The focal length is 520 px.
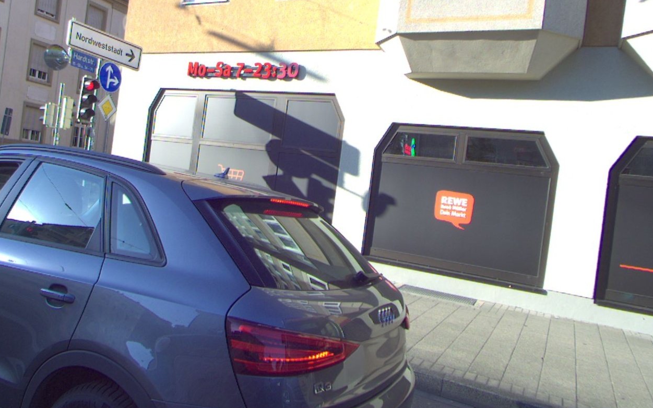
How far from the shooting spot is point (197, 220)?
2010 millimetres

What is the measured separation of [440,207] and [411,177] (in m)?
0.70

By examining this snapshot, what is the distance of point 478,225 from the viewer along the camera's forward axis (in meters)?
9.04

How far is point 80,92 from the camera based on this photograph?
1170 inches

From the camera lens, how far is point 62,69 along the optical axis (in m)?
9.07

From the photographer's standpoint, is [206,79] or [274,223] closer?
[274,223]

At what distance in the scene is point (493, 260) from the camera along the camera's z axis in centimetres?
894

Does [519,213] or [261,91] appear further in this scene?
[261,91]

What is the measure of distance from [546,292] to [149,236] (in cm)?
713

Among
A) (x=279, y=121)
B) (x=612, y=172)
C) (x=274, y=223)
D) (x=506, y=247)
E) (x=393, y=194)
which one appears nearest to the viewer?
(x=274, y=223)

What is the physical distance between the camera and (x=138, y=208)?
87.3 inches

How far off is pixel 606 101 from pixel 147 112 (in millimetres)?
9141

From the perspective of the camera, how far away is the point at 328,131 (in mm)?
10060

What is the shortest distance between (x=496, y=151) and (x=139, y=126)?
25.8ft

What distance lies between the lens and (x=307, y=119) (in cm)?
1025

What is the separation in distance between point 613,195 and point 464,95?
2.66 m

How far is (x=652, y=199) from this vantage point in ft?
26.8

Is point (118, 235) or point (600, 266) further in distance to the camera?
point (600, 266)

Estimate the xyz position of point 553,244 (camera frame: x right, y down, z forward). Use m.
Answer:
(3.49, 0.61, 8.58)

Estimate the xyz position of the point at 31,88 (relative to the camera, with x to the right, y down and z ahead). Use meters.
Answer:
(-16.26, -6.15, 26.53)

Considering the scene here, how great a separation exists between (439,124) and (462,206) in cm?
141

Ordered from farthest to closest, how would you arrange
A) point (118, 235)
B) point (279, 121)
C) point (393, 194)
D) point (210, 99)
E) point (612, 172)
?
point (210, 99) > point (279, 121) > point (393, 194) > point (612, 172) > point (118, 235)

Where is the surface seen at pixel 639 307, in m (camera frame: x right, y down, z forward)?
(4.50, 1.44, 8.20)
